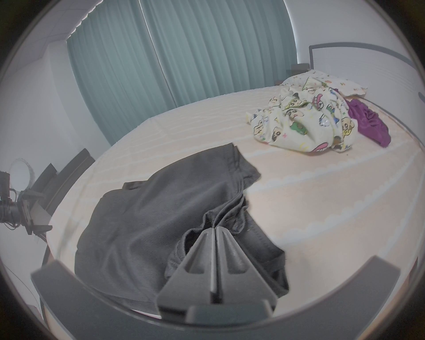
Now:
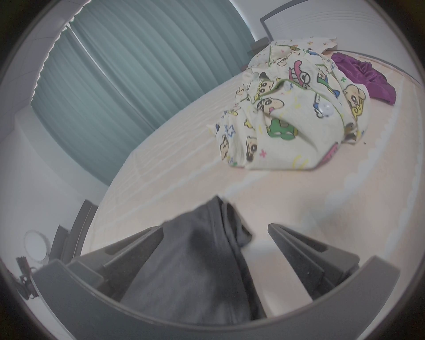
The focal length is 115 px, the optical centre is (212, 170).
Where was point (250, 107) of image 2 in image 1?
[280, 111]
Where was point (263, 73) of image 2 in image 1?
[297, 93]
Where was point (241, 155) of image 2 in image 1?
[268, 136]
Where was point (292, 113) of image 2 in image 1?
[307, 120]
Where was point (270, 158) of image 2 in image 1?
[287, 139]
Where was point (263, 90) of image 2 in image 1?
[293, 104]
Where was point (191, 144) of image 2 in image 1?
[224, 123]
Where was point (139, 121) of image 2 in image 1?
[166, 93]
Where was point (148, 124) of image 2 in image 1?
[173, 99]
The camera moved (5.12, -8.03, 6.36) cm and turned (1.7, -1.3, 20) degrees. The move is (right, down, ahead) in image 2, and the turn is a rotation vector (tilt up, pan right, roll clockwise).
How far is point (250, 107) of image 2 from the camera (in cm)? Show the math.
Same point in image 1: (280, 111)
Lens distortion: too large to triangulate
Estimated depth ≈ 18.8 cm
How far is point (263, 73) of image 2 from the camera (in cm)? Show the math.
Same point in image 1: (297, 93)
Lens distortion: too large to triangulate
Estimated depth ≈ 16.6 cm
